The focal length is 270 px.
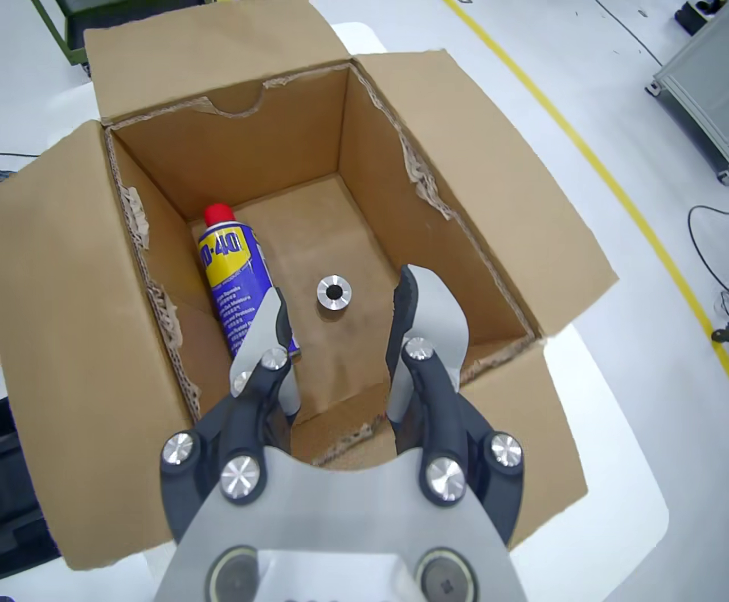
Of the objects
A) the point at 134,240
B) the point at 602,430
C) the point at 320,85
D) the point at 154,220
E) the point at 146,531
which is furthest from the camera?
the point at 602,430

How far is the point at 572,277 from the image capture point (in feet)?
0.70

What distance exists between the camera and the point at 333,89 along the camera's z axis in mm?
270

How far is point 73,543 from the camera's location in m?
0.14

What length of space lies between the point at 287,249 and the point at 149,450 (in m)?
0.25

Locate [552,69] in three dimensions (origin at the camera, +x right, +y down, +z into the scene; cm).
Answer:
(131.7, -145.9, 162.2)

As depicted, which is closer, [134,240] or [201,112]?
[134,240]

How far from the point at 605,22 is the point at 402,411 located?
3.85m

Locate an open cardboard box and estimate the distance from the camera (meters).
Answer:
[467,149], 0.237 meters

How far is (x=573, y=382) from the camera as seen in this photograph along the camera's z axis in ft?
1.16

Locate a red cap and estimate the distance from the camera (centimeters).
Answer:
(218, 214), 30.3 centimeters

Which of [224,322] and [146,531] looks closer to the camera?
[146,531]

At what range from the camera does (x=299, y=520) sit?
0.172 ft

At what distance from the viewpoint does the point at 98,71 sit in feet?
0.70

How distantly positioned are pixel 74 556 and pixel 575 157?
6.867 ft

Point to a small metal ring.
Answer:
(334,292)

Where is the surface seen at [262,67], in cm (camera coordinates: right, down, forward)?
(-8.1, -20.4, 23.7)

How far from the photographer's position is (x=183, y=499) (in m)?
0.06

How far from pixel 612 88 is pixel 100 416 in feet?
9.60

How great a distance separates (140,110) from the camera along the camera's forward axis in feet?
0.70
